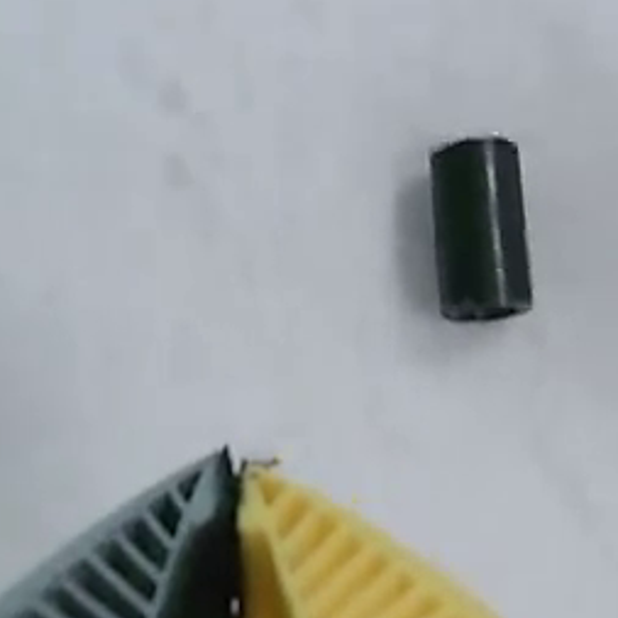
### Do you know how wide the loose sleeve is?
About 1.9 centimeters.

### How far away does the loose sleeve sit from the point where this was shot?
About 21.8 centimeters.

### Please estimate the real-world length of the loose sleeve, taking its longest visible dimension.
About 3.7 centimeters.

